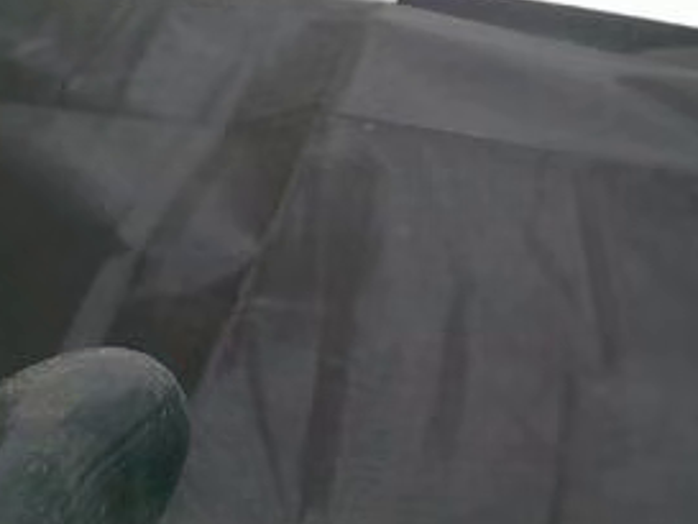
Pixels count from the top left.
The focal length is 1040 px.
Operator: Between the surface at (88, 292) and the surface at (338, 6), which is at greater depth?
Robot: the surface at (338, 6)
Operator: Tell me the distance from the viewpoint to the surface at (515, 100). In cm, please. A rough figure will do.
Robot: 46 cm
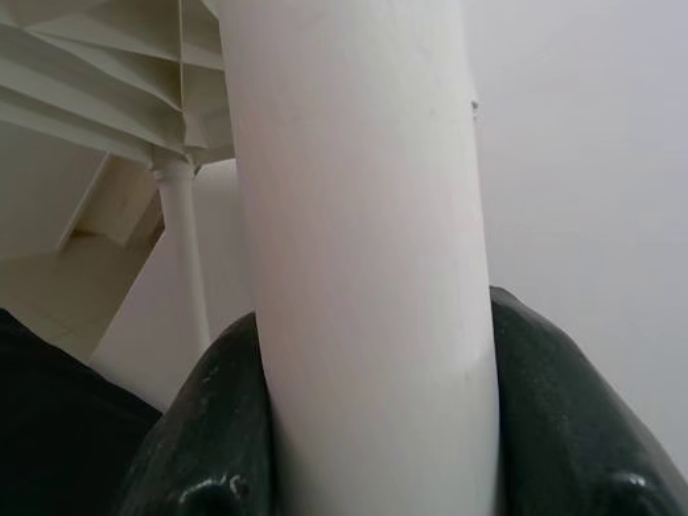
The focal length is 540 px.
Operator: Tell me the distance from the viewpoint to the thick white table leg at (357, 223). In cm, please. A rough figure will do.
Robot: 6 cm
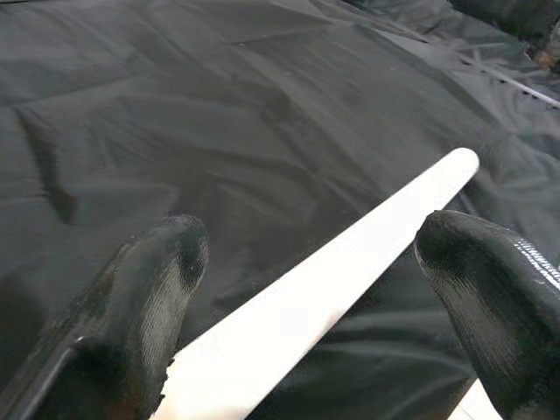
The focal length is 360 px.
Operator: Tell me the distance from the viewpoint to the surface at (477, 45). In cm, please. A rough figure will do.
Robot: 56 cm
